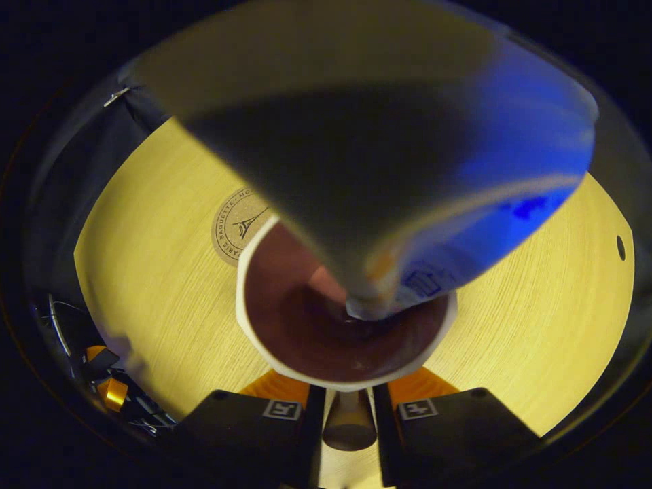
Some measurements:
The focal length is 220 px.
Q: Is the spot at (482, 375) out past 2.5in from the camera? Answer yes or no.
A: yes
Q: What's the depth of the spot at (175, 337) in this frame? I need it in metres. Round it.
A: 0.17m
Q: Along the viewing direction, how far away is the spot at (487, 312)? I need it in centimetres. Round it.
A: 14cm
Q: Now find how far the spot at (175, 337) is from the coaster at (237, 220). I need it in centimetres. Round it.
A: 16cm
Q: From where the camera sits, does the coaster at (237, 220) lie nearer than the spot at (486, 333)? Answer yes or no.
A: no
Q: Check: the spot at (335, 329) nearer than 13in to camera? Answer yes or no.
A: yes
